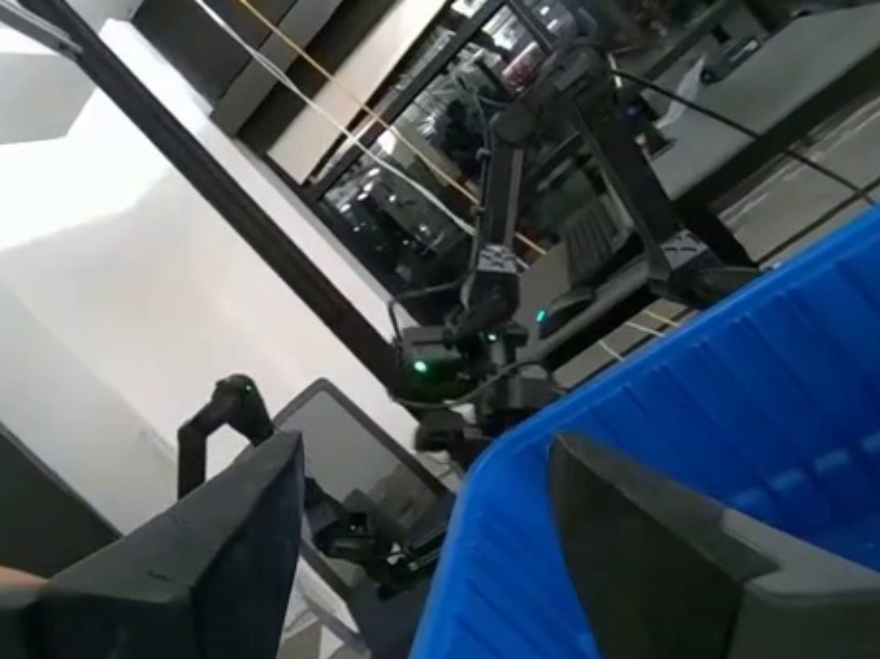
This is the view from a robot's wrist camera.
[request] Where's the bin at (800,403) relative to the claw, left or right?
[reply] right
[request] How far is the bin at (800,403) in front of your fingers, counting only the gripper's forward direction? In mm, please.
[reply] 309
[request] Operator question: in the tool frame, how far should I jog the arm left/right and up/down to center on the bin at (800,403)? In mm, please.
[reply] right: 294, down: 138
